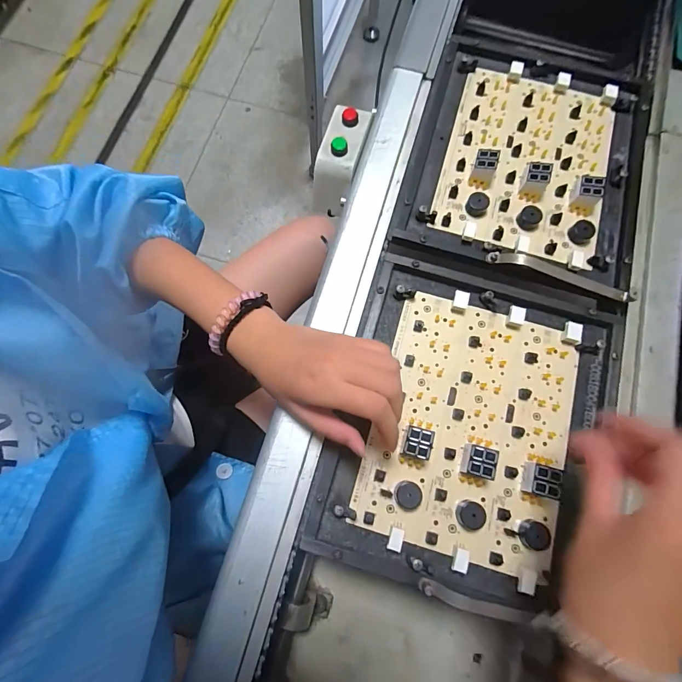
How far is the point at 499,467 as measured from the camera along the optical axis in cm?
31.8

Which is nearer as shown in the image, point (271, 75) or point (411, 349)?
point (411, 349)

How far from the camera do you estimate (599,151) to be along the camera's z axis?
400mm

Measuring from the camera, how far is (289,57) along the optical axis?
137.1cm

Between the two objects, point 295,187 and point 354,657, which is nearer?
point 354,657

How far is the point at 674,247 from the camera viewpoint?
35.8cm

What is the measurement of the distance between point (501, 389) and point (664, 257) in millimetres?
208

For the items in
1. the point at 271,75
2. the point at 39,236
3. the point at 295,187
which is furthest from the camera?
the point at 271,75

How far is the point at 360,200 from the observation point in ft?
1.290

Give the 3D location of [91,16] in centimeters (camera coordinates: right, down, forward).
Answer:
(-97.0, -126.4, 143.7)

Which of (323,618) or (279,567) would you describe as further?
(323,618)

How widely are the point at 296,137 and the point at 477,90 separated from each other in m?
0.963

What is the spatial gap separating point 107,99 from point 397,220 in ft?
5.197

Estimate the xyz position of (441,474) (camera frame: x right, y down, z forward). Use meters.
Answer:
(0.086, 0.114, 0.317)

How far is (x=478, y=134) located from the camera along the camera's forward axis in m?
0.405

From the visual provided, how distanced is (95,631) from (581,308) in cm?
42.8

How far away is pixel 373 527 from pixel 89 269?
321 millimetres

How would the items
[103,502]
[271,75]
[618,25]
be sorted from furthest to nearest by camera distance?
[271,75] → [618,25] → [103,502]

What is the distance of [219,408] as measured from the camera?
0.541 metres

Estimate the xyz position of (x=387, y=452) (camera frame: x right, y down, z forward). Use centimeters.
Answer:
(4.1, 9.7, 32.0)

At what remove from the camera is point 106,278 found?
32.2 centimetres

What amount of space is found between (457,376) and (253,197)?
109.1 centimetres

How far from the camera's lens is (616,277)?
1.196 feet
